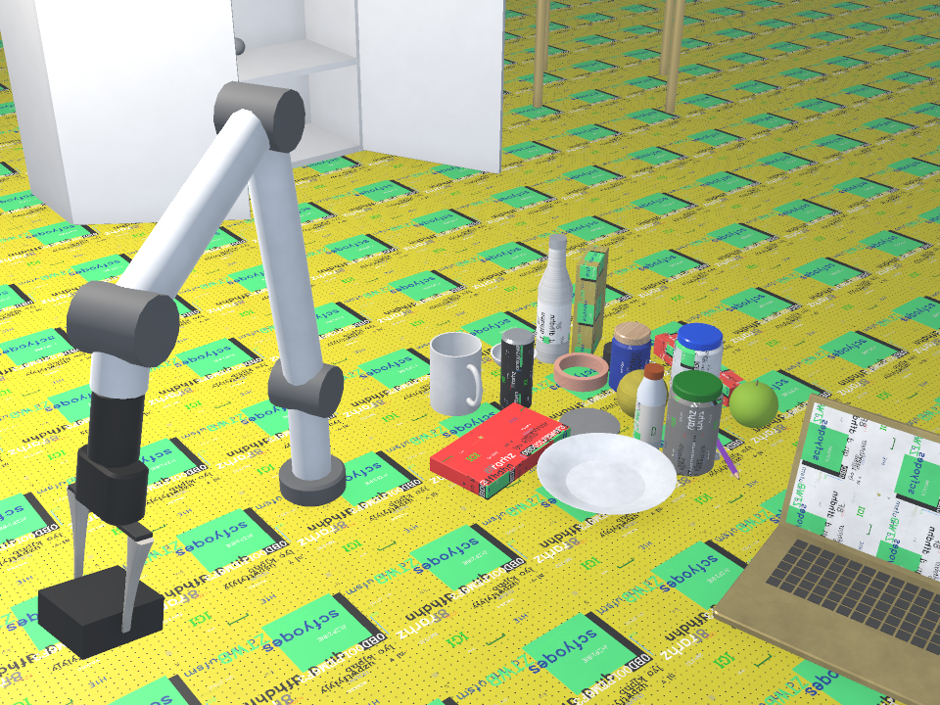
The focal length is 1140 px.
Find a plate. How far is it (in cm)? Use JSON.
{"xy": [606, 473], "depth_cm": 173.7}
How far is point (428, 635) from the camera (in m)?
1.437
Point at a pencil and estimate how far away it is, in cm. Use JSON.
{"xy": [728, 459], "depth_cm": 176.3}
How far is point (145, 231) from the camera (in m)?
2.514
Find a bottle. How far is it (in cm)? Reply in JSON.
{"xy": [650, 406], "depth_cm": 175.7}
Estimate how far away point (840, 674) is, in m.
1.383
